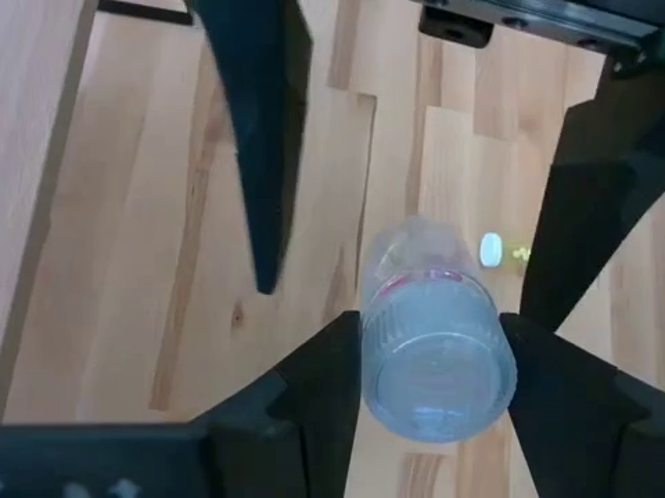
how much distance between gripper fingers and the bottle located at (431, 345)
Report lengths in inches. Tell me briefly.
0.8 inches away.
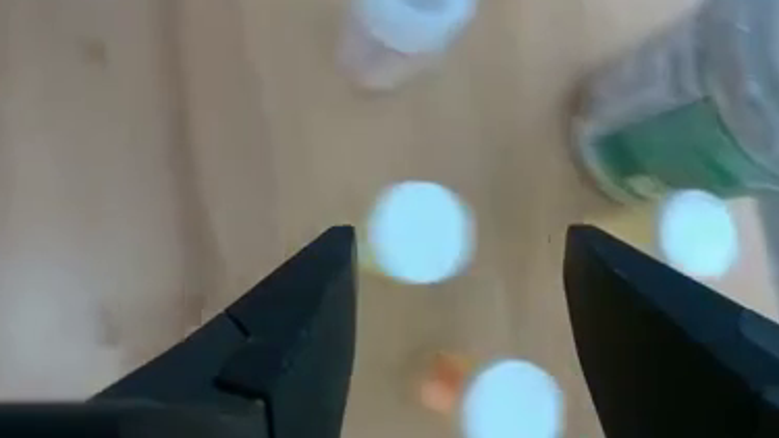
how much distance between gripper fingers and the larger green-labelled bottle located at (771, 71)
Report lengths in inches. Tell me briefly.
4.1 inches away.
